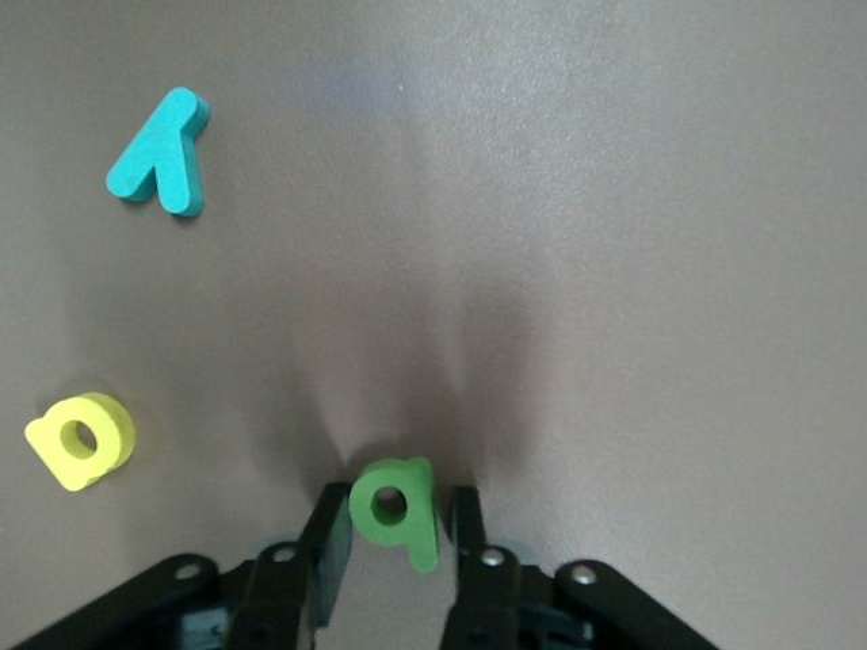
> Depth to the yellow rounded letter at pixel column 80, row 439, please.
15.8 cm
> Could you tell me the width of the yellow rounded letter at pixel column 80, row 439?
2.6 cm
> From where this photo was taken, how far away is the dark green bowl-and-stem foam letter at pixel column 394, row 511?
15.8 cm
